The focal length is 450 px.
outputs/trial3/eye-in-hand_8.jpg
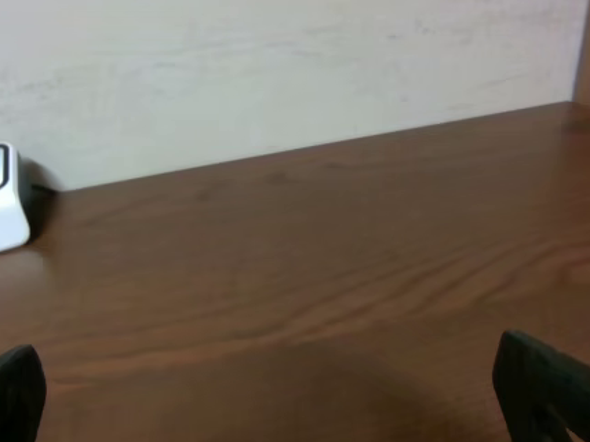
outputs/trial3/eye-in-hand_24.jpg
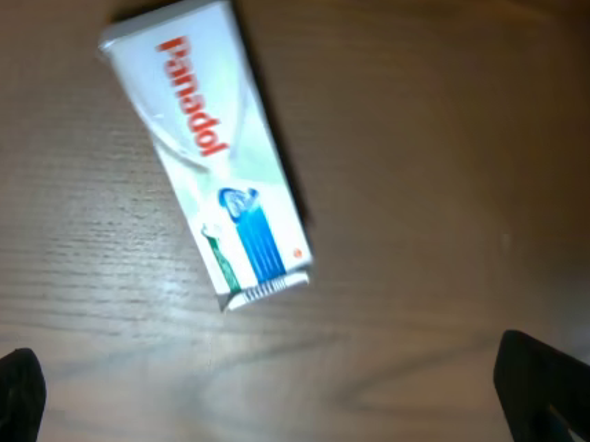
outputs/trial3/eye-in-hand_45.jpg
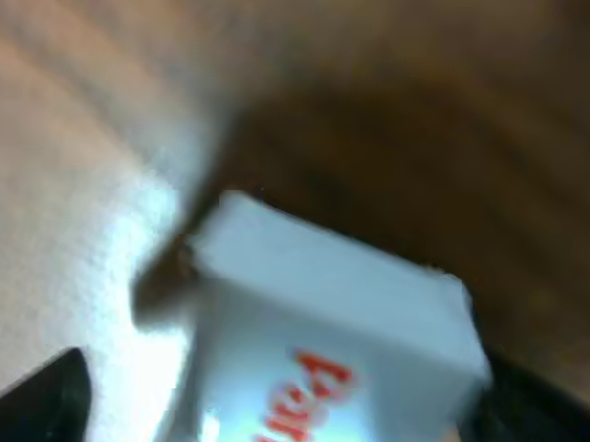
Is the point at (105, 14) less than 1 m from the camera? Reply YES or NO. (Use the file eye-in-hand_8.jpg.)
YES
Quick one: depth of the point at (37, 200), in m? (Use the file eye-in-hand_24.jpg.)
I'd say 0.207 m.
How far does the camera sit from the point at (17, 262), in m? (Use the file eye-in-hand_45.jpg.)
0.103 m.
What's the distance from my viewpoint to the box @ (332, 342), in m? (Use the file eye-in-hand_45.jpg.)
It's about 0.072 m away.
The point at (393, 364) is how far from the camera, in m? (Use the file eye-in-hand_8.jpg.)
The camera is 0.301 m from the point at (393, 364).
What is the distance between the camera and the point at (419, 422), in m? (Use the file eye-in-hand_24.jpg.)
It's 0.305 m away.
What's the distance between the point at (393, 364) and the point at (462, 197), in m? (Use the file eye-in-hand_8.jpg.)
Approximately 0.230 m.
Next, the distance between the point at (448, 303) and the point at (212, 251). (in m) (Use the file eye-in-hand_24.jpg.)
0.149 m
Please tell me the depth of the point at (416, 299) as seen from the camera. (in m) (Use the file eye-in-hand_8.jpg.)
I'd estimate 0.350 m.
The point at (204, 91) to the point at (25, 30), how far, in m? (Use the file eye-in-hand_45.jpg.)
Estimated: 0.039 m.
